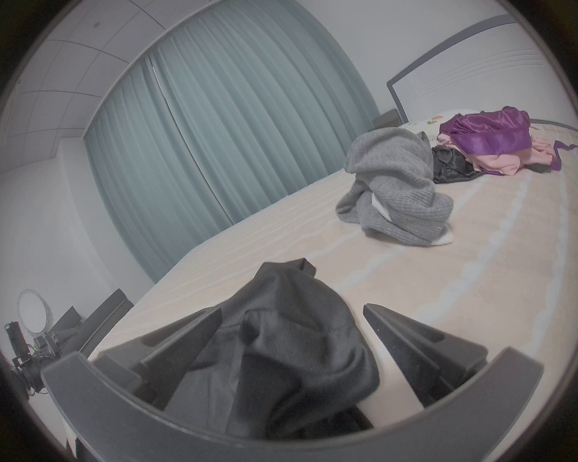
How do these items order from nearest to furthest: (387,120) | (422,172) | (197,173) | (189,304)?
(422,172)
(189,304)
(387,120)
(197,173)

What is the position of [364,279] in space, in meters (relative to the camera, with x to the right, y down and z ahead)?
(0.074, 0.046, 0.139)

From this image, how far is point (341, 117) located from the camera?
1.134m

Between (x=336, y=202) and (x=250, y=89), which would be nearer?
(x=336, y=202)

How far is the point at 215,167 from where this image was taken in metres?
1.242

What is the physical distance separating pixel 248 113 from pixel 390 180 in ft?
4.546

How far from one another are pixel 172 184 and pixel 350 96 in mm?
1856

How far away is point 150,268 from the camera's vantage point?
1.674 m

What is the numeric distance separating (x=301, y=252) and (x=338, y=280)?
3.98 inches

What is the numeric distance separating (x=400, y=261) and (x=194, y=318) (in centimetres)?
17.3

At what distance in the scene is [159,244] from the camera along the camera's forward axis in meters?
1.527

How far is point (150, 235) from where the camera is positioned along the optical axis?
58.34 inches

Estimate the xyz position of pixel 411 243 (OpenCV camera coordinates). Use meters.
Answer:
(0.125, 0.012, 0.133)

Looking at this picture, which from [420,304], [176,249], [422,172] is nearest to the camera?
[420,304]

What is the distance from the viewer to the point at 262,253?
1.082 feet

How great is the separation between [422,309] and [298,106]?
4.836 feet

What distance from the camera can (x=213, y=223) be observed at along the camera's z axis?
1.428 metres

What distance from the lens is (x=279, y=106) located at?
107.4cm

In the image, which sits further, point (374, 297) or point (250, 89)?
point (250, 89)

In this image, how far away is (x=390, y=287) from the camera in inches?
4.51

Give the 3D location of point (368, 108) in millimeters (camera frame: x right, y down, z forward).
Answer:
(734, -1124, 1097)

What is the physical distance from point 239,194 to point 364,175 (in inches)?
50.10

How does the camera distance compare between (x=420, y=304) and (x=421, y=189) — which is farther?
(x=421, y=189)
